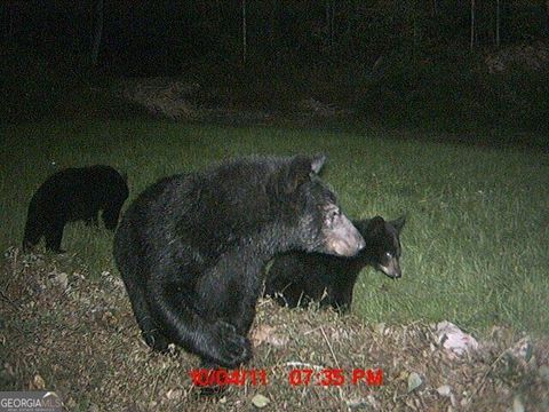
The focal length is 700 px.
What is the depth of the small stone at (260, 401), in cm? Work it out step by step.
Edge pixels: (252, 397), (267, 405)
True size: about 9.6 cm
Apparent size = sqrt((267 - 252)^2 + (405 - 397)^2) = 17 px
Depth = focal length * true size / apparent size = 700 * 9.6 / 17 = 395.3 cm
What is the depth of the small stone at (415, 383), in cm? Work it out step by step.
Edge pixels: (413, 372), (413, 390)
True size: about 10.4 cm
Apparent size = 390 - 372 = 18 px
Depth = focal length * true size / apparent size = 700 * 10.4 / 18 = 404.4 cm
